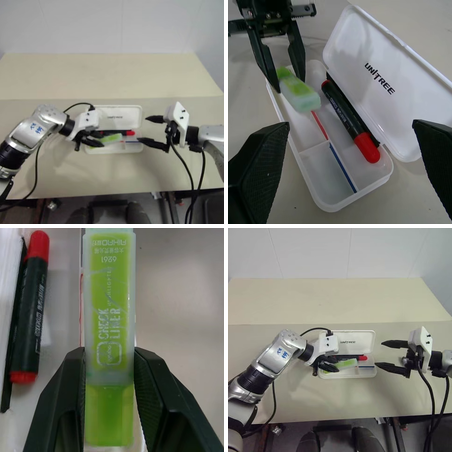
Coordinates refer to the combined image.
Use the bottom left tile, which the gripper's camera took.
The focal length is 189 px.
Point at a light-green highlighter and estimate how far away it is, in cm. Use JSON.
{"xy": [109, 333], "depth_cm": 8.7}
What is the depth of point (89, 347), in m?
0.089
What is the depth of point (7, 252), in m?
0.143
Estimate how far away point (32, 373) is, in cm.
12.0
